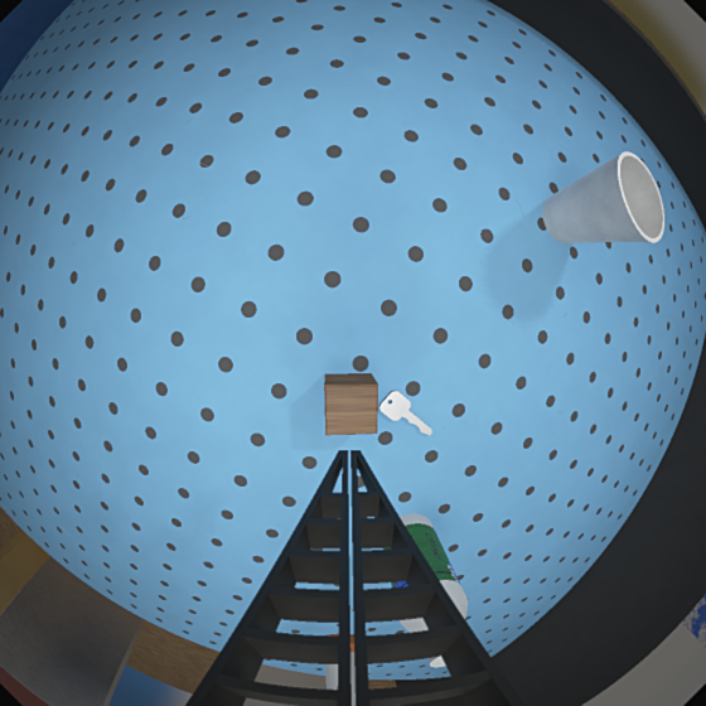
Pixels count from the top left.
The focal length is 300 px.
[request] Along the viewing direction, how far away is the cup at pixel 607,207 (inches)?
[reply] around 5.5 inches
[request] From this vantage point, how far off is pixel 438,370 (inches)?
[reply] around 9.3 inches
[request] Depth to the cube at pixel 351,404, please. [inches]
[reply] around 7.8 inches
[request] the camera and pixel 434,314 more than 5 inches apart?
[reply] yes
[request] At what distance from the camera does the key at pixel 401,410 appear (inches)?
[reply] around 9.3 inches
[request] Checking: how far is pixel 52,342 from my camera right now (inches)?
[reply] around 8.0 inches
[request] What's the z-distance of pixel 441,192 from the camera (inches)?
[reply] around 8.4 inches
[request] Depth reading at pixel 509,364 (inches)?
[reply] around 9.5 inches
